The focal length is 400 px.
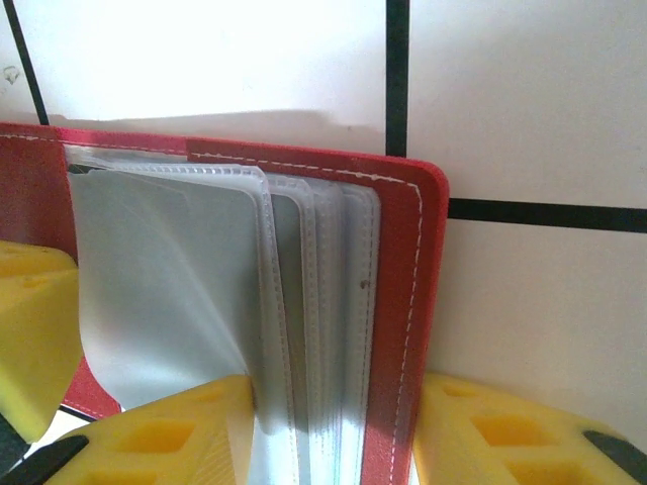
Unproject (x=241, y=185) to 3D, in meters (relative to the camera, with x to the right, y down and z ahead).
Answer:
(-0.015, -0.011, 0.073)

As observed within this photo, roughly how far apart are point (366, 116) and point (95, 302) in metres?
0.081

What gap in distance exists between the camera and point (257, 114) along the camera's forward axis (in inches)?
3.27

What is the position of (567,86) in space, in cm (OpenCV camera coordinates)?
(3.7, -2.4, 6.0)

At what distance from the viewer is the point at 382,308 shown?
0.076 metres

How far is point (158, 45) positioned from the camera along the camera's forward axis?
0.286 feet

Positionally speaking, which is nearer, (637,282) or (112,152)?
(637,282)

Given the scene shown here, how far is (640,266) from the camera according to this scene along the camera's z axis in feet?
0.212

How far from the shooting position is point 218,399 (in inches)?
3.01

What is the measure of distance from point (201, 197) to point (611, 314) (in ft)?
0.255

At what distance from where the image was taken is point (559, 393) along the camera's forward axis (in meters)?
0.078

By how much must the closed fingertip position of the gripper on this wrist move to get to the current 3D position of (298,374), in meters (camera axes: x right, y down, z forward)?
(-0.007, -0.008, -0.009)

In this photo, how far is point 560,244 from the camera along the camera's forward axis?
0.068m

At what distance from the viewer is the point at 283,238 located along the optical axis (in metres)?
0.073

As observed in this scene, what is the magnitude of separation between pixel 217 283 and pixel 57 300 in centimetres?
4.9

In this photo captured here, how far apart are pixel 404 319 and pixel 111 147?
8.0 cm

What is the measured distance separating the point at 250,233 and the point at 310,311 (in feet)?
0.062

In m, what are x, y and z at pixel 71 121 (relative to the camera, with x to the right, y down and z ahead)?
(-0.068, -0.034, 0.106)

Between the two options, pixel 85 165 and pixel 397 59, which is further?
pixel 85 165

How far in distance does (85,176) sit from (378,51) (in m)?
0.069

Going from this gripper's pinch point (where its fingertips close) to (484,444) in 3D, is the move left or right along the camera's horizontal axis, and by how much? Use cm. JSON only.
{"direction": "right", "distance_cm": 2.2}

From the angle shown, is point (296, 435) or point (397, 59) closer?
point (397, 59)

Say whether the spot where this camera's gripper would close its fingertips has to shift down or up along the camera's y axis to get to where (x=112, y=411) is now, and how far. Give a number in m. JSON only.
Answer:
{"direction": "down", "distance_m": 0.027}

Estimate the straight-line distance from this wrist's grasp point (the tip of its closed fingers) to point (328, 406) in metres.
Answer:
0.007

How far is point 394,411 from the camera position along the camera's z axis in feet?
0.273
